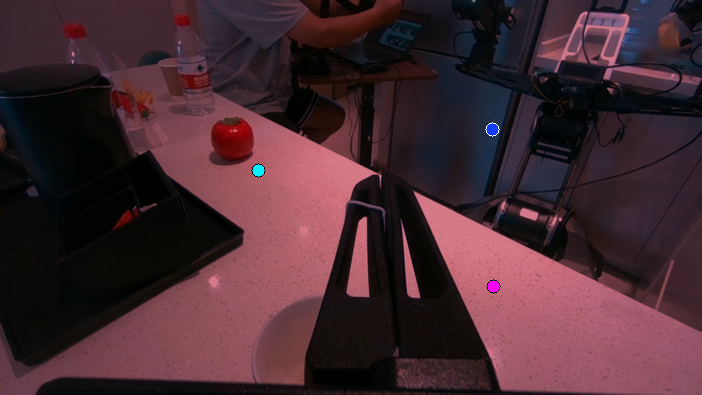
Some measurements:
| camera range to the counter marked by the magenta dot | 40.9 centimetres |
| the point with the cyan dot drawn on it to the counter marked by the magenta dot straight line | 42.3 centimetres |
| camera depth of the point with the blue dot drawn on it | 153.2 centimetres |
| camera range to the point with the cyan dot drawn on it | 62.3 centimetres |
